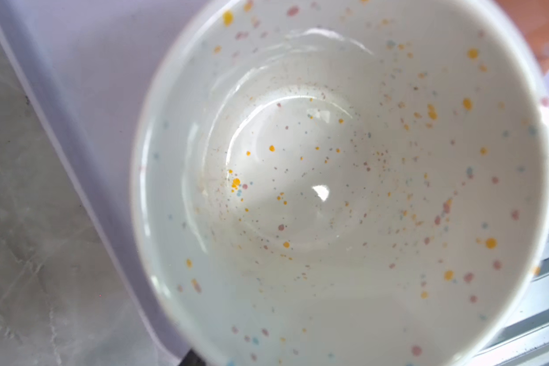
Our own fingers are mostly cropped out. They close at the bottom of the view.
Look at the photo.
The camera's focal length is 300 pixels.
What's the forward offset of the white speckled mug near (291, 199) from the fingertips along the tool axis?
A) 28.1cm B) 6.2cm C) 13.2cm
B
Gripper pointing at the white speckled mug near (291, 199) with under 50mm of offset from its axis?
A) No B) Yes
B
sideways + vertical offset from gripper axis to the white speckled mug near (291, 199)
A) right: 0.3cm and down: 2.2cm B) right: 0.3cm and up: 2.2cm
B
